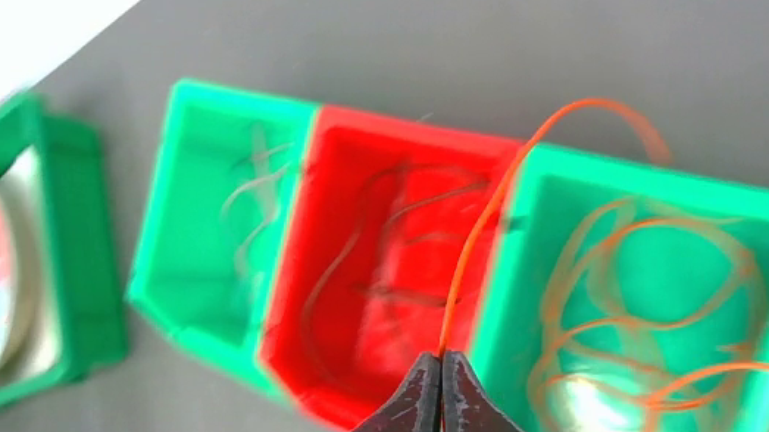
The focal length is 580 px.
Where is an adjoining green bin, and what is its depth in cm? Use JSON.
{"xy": [219, 207], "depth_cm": 39.7}
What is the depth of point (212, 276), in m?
0.41
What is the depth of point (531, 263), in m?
0.26
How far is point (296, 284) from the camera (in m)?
0.31
